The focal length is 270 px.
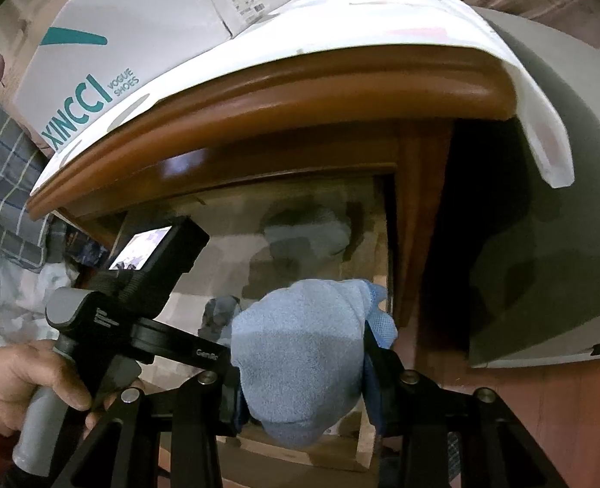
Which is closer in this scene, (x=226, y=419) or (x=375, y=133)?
(x=226, y=419)

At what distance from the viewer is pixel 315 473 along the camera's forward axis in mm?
124

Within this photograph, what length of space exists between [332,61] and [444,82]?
36mm

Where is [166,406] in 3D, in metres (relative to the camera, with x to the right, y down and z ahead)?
(-0.044, 0.051, 0.067)

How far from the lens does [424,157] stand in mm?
129

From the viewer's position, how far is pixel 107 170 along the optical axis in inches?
4.83

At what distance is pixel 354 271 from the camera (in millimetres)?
269

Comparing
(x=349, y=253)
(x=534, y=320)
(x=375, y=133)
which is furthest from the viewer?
(x=349, y=253)

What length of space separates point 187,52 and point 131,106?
0.05 meters

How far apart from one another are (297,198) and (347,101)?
0.27 meters

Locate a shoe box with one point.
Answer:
(107, 56)

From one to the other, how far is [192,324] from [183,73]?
27.3cm

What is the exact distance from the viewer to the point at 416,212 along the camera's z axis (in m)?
0.17

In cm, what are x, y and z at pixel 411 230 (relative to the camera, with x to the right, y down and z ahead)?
(8.4, -1.1, 19.1)

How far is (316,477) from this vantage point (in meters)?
0.12

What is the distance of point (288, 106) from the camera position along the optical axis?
0.08 meters

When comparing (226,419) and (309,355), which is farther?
(309,355)

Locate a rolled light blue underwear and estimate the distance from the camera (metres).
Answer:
(297, 354), 0.086 metres

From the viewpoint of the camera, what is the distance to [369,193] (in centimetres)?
30.6
